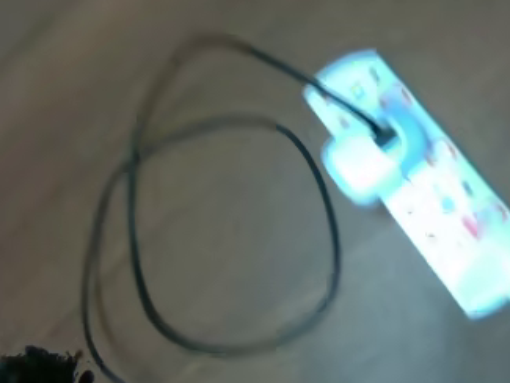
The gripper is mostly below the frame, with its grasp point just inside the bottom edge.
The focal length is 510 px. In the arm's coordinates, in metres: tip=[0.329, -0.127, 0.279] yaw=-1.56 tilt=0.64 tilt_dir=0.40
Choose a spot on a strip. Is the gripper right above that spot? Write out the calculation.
Strip: at (440, 204)
Where the gripper would land: (432, 298)
Offset right in the picture ≈ 0.009 m
Offset up in the picture ≈ 0.065 m
Picture right, in the arm's axes = (cos(yaw), sin(yaw)) = (cos(-1.56), sin(-1.56)) = (0.011, -1.000)
Picture up, in the arm's axes = (-sin(yaw), cos(yaw)) = (1.000, 0.011)
Move = offset right × picture right + offset up × picture up = 0.009 × (0.011, -1.000) + 0.065 × (1.000, 0.011) = (0.065, -0.008) m
New position = tip + move = (0.329, -0.127) + (0.065, -0.008) = (0.394, -0.135) m
Distance to move = √(0.065² + (-0.008)²) = 0.065 m
Lined up (within 0.02 m)? 0.065 ≥ 0.02, so no
